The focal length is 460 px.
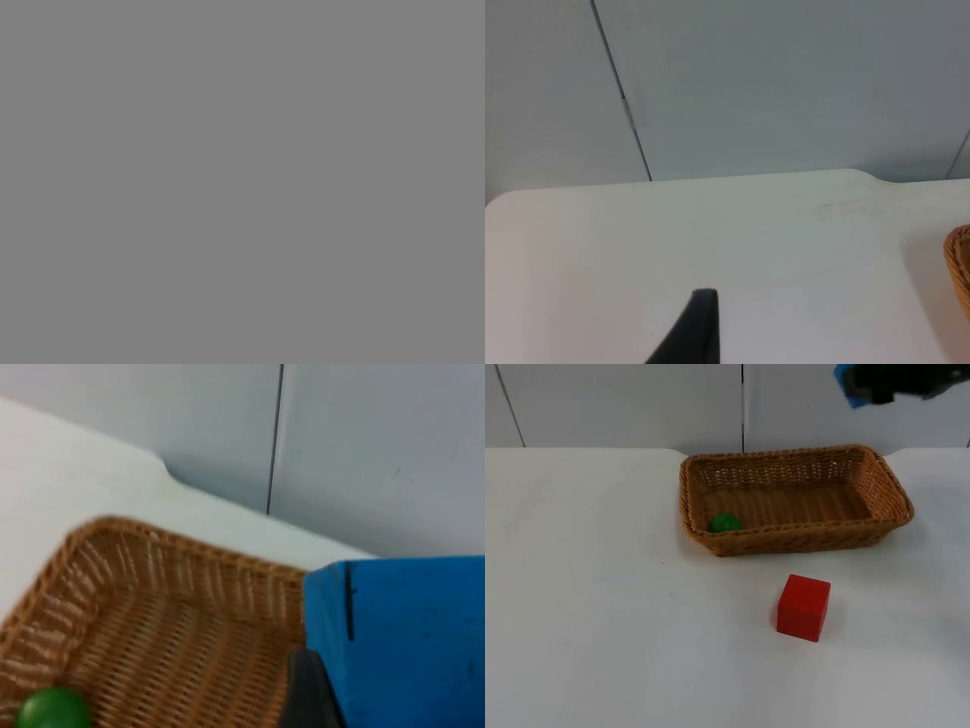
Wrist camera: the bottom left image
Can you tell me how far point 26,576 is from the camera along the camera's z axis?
38.7 centimetres

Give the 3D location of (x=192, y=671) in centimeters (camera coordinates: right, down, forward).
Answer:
(-3.6, 8.1, 33.2)

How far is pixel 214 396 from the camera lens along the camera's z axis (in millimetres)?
406

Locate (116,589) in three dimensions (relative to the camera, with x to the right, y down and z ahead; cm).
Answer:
(-10.1, 2.5, 37.3)

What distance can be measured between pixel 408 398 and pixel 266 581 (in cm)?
16.6

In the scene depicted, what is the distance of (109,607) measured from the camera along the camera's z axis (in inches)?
14.40

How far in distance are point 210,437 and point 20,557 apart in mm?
202

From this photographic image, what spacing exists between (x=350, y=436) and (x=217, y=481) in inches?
6.35

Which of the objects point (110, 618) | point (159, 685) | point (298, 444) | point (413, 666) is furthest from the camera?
point (298, 444)

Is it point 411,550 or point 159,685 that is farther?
point 411,550

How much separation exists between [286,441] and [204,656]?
0.203 m

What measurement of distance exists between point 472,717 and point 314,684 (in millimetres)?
29

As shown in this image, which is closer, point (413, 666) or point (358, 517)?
point (413, 666)

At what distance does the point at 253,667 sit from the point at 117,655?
0.329 ft

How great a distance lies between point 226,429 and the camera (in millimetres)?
428

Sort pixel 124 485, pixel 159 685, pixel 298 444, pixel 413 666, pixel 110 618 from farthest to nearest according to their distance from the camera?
pixel 124 485 → pixel 298 444 → pixel 110 618 → pixel 159 685 → pixel 413 666

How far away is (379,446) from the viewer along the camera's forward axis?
374 mm

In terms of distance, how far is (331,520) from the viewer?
0.466 meters

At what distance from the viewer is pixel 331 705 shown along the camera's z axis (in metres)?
0.086

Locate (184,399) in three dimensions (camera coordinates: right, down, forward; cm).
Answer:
(-5.2, -14.6, 42.3)

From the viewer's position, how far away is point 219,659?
339 millimetres

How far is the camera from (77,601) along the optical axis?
1.148 ft

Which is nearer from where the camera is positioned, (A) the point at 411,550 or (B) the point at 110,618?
(B) the point at 110,618
